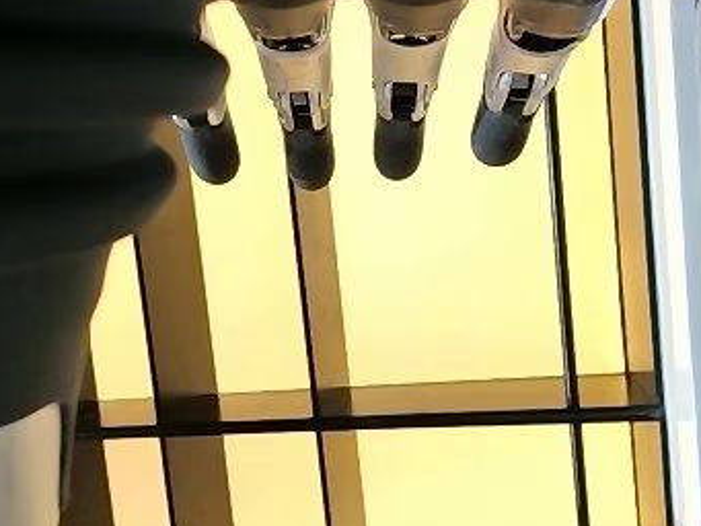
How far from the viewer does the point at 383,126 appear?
16.7cm

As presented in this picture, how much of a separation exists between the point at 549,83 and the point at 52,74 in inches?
4.55

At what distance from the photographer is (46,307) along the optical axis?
0.056 metres

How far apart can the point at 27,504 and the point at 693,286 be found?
17.23 inches

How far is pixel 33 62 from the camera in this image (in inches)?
1.97

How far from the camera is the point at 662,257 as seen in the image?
1.599 feet

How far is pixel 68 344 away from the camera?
6.2 cm

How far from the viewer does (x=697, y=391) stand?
0.427 m

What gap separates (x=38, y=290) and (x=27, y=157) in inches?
0.44

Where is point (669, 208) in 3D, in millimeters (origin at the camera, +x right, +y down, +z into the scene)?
(210, -34, 460)

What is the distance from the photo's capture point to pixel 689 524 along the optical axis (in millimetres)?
444

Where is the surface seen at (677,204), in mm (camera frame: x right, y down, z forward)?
(205, -35, 438)

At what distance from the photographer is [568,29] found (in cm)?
11.0

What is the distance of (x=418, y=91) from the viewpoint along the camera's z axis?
6.29 inches

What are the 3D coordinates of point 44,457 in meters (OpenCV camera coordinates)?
(-0.032, 0.020, 0.064)
